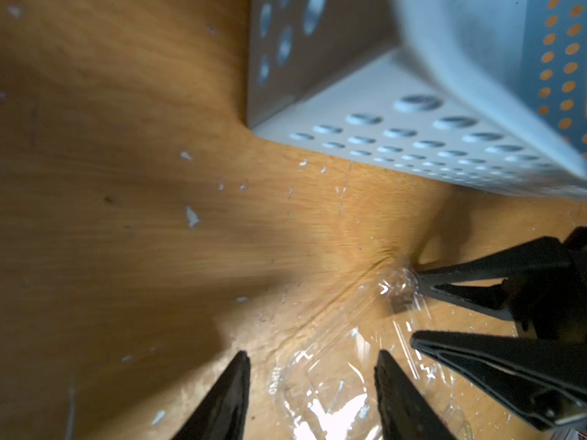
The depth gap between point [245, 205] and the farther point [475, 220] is 4.2 inches.
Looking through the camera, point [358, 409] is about 6.0 inches away.
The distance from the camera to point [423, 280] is 6.7 inches.
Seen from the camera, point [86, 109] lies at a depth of 3.0 inches.
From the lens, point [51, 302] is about 3.0 inches away.
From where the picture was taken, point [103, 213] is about 3.2 inches away.
